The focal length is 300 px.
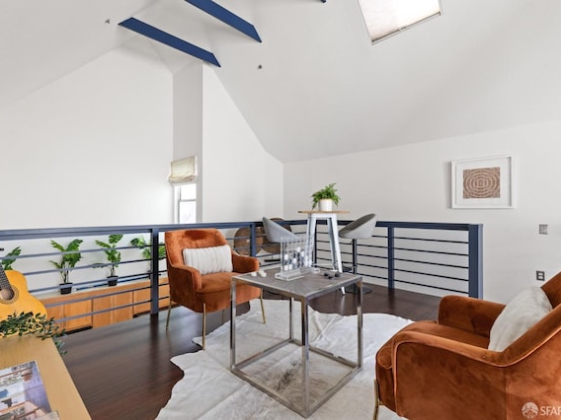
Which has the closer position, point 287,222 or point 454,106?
point 454,106

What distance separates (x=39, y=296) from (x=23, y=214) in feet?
4.00

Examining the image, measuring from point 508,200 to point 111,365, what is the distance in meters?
4.22

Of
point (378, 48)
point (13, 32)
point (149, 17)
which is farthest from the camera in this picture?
point (149, 17)

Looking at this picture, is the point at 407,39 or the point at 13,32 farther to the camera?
the point at 407,39

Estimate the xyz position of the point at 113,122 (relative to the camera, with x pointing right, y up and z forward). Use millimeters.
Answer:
(-2815, 1467, 4904)

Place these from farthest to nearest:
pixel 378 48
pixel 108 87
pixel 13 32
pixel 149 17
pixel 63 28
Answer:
pixel 108 87, pixel 149 17, pixel 378 48, pixel 63 28, pixel 13 32

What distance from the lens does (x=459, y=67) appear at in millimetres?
3218

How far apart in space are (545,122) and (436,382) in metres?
3.49

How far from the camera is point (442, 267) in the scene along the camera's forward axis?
398 centimetres

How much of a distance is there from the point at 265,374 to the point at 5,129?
477cm

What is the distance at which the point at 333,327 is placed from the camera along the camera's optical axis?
2684 millimetres

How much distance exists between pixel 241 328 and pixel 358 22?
134 inches

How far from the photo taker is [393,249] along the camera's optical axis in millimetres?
4060

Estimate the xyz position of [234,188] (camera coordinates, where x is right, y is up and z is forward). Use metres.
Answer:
(-0.81, 0.37, 5.18)

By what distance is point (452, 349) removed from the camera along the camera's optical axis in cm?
108

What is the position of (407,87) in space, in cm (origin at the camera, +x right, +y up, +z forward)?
(152, 148, 362)

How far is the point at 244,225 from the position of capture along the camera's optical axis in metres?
3.86

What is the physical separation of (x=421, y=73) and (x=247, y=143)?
2.99m

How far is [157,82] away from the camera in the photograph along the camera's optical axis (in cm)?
533

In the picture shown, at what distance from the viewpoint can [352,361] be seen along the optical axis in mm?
2091

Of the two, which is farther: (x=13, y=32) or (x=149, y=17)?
(x=149, y=17)

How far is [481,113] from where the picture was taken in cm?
347
